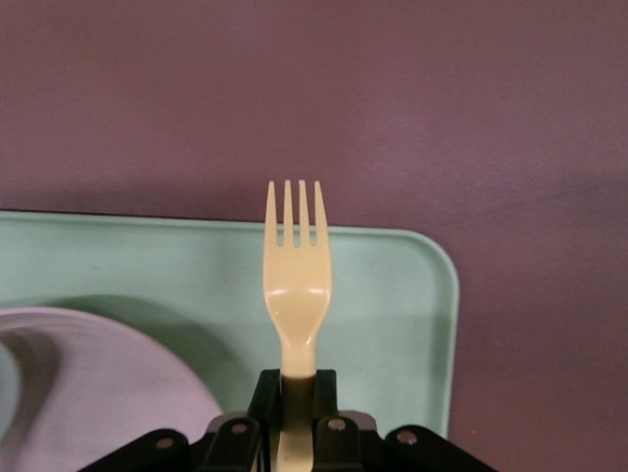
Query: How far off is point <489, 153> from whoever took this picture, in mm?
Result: 233 mm or so.
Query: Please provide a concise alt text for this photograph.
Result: A robotic gripper holds a utensil above a tray and a plate.
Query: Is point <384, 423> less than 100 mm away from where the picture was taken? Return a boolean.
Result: false
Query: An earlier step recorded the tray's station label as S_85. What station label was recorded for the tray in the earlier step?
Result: The station label recorded for the tray was S_85.
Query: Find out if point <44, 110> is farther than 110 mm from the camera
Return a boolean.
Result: true
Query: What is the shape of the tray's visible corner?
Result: The visible corner of the tray is rounded.
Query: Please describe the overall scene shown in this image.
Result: A black gripper at the bottom of the view holds a pale yellow fork upright. Behind it, a light green tray rests on a reddish-brown surface, and part of a pale pink round dish is visible at the lower left.
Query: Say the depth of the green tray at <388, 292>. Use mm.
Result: The depth is 235 mm.
